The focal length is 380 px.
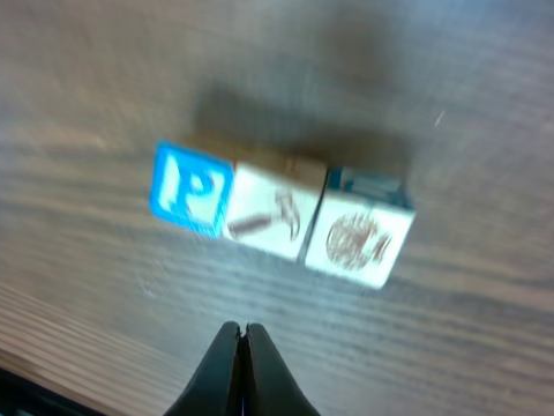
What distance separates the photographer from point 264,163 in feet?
0.455

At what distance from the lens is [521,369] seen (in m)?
0.174

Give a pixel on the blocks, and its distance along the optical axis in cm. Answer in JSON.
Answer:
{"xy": [274, 210], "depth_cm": 13.3}

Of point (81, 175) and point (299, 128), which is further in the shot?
point (81, 175)

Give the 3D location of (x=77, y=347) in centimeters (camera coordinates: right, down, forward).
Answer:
(-12.9, 9.0, 23.1)

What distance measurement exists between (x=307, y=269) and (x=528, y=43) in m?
0.115

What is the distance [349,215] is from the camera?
128 mm

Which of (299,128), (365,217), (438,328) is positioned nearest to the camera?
(365,217)

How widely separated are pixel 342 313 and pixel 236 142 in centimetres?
9.4

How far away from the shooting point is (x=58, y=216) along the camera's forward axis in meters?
0.192

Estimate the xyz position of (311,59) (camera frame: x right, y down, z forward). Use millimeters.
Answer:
(12, -55, 139)

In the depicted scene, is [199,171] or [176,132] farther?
[176,132]

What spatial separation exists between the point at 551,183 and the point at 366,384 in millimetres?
123

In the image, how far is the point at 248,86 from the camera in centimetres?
14.7

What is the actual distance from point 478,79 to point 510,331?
107 mm

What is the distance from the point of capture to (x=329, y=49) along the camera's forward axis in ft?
0.448

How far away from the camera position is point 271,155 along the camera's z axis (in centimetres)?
15.0

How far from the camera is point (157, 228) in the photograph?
182 millimetres
